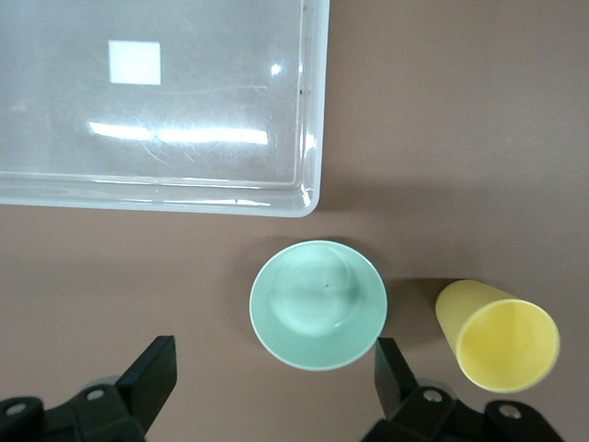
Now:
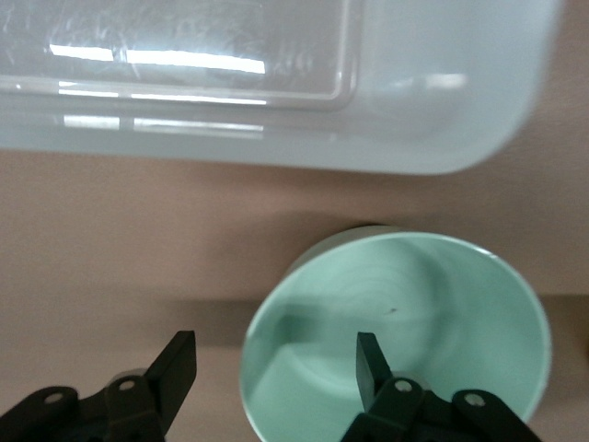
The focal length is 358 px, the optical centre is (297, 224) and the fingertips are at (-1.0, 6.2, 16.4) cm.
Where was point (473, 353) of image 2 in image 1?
[366, 306]
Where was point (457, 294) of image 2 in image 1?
[357, 276]
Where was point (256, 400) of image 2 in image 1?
[260, 330]
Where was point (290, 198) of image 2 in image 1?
[272, 229]
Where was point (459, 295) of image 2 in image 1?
[358, 276]
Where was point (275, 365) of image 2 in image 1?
[267, 312]
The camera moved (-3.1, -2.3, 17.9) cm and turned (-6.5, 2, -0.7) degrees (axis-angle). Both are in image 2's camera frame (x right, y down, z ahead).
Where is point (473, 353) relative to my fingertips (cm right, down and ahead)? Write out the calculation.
Match in image 1: (366, 306)
Lens distortion: small
Corrected for the turn = (366, 306) rotated by (6.5, -2, 0.7) degrees = (351, 265)
Shift in x = 351 - 473 = -122 px
Pixels from centre = 351 - 297 = 54 px
Depth = (focal length * move right - pixels from centre * move ahead) / shift = (358 * (-3.1) - 54 * 17.9) / (-122) = (-1109.8 - 966.6) / (-122) = -2076.4 / (-122) = 17.0 cm
Right of the camera ≈ 8.5 cm
Down from the camera ≈ 6.2 cm
From the fingertips = (right, down, depth) - fingertips = (8.5, 6.2, 17.0) - (-1.0, 6.2, 16.4) = (9.5, 0.0, 0.6) cm
Would closing now pinch that exact spot? no
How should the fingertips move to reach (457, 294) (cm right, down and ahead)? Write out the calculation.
Match in image 1: (357, 276)
Lens distortion: small
Corrected for the turn = (357, 276) rotated by (6.5, -2, 0.7) degrees = (343, 236)
Shift in x = 343 - 457 = -114 px
Pixels from centre = 343 - 297 = 46 px
Depth = (focal length * move right - pixels from centre * move ahead) / shift = (358 * (-3.1) - 46 * 17.9) / (-114) = (-1109.8 - 823.4) / (-114) = -1933.2 / (-114) = 17.0 cm
Right of the camera = (x - centre x) * depth / focal length = (457 - 297) * 17.0 / 358 = 7.6 cm
Down from the camera = (y - centre y) * depth / focal length = (294 - 224) * 17.0 / 358 = 3.3 cm
From the fingertips = (right, down, depth) - fingertips = (7.6, 3.3, 17.0) - (-1.0, 6.2, 16.4) = (8.6, -2.9, 0.6) cm
Would closing now pinch that exact spot? no
